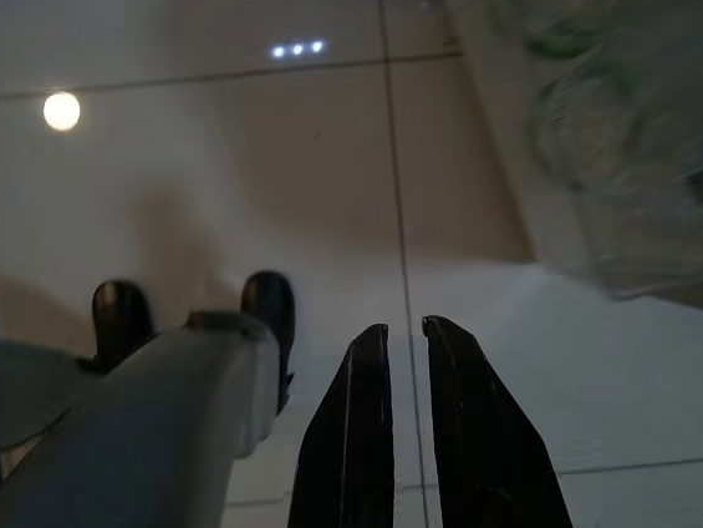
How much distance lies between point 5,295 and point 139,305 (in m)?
0.18

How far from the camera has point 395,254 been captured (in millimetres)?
661

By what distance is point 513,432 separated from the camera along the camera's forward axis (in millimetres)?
76

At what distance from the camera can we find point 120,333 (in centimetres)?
63.7

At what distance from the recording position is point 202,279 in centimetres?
67.4

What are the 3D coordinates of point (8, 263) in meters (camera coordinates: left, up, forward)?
(0.449, 0.001, 0.667)

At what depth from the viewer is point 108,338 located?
636 mm

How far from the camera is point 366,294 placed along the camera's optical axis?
67.1cm

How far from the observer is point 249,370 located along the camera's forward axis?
0.30 meters

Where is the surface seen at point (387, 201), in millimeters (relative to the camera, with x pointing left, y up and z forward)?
(-48, 83, 657)

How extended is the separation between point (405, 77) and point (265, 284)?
32.2 cm

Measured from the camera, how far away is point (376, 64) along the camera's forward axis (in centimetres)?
64.9

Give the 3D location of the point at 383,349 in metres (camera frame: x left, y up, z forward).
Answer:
(-0.007, -0.017, 0.103)

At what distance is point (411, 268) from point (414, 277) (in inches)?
0.49

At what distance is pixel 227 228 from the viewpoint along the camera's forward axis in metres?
0.67

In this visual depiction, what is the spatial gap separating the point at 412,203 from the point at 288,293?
0.20 meters
